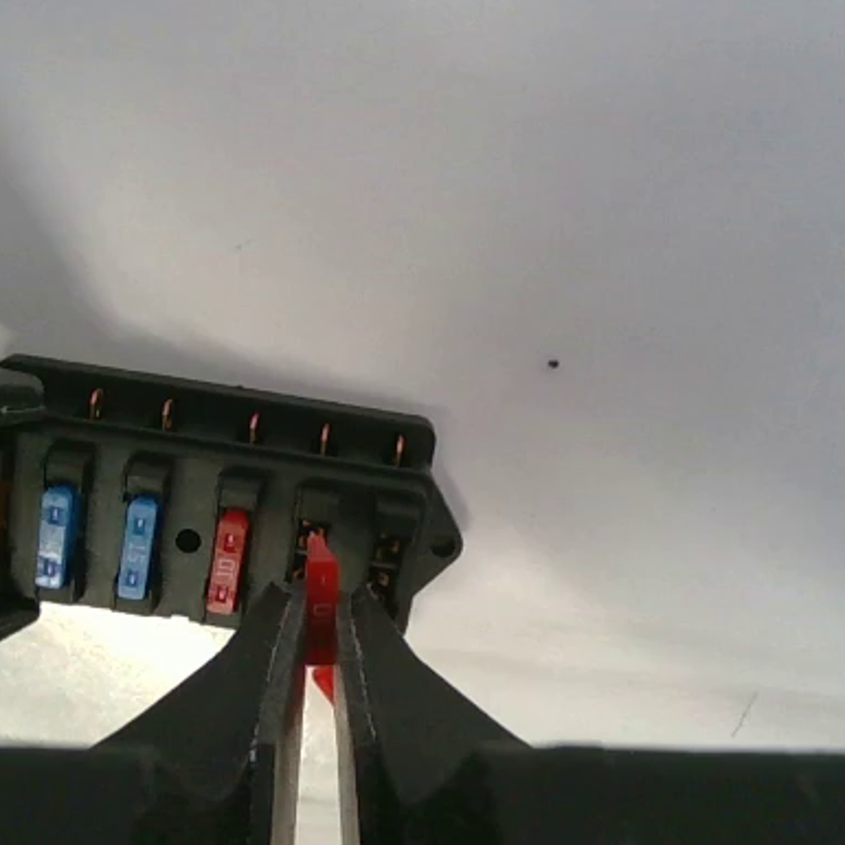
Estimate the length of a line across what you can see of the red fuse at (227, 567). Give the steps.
Actual size ≈ 2.1 cm
Edge pixels: (220, 612), (236, 510)
Apparent size = √((236 - 220)² + (612 - 510)²) = 103 px
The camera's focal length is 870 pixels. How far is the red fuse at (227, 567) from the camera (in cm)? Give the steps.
Distance from the camera = focal length × actual size / apparent size = 870 × 2.1 / 103 = 17.7 cm
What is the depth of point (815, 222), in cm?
17.4
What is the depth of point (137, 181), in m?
0.173
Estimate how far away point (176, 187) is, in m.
0.173
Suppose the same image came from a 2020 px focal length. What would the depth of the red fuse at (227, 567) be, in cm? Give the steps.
Distance from the camera = focal length × actual size / apparent size = 2020 × 2.1 / 103 = 41.2 cm
